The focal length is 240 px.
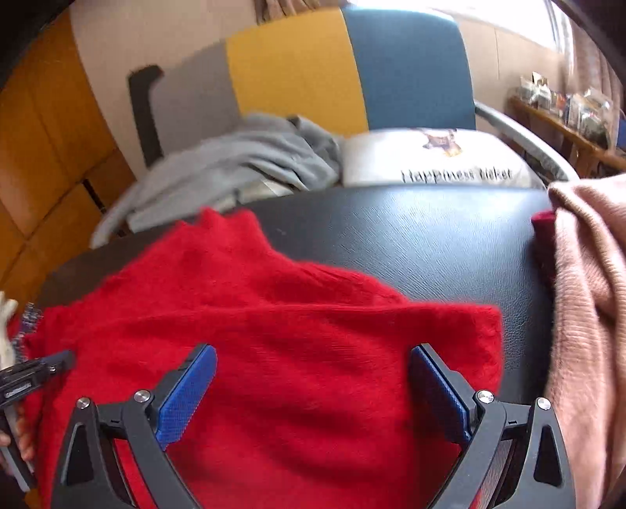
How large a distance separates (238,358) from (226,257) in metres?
0.096

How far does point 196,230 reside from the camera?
0.223 m

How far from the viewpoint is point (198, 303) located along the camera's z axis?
173 mm

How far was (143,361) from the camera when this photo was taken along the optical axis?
0.140 metres

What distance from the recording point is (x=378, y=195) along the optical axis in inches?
9.29

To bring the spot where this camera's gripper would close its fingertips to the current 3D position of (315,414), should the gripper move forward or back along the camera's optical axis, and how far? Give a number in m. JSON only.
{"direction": "back", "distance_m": 0.024}

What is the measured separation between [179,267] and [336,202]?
170 mm

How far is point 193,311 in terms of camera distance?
162 millimetres

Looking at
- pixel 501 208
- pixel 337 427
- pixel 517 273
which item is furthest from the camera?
pixel 501 208

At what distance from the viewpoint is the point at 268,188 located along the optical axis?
527 millimetres

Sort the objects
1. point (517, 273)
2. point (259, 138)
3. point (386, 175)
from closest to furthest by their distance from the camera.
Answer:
1. point (517, 273)
2. point (386, 175)
3. point (259, 138)

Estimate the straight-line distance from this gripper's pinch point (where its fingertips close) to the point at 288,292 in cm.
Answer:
4.4

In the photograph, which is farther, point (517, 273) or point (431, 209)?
point (431, 209)

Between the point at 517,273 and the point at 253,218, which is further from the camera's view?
the point at 253,218

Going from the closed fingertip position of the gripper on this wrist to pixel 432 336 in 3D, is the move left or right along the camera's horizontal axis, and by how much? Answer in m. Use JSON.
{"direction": "right", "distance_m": 0.064}

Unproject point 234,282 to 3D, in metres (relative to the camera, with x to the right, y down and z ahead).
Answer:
(-0.059, 0.005, 0.178)

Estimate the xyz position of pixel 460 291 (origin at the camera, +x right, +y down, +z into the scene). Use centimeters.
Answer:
(10.6, 1.2, 14.8)

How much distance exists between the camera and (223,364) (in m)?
0.132

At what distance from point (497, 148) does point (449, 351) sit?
58.5 centimetres

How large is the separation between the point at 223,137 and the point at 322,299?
2.099ft

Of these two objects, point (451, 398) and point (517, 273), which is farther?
point (517, 273)

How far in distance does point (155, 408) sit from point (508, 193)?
34.5 cm

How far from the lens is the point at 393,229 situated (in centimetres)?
20.1

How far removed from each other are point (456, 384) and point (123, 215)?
2.794 feet

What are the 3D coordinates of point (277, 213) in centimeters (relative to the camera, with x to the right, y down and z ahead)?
(-3.7, -6.5, 25.3)

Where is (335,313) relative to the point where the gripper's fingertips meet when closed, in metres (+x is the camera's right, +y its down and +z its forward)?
(0.012, -0.015, 0.005)

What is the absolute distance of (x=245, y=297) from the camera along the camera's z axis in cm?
16.7
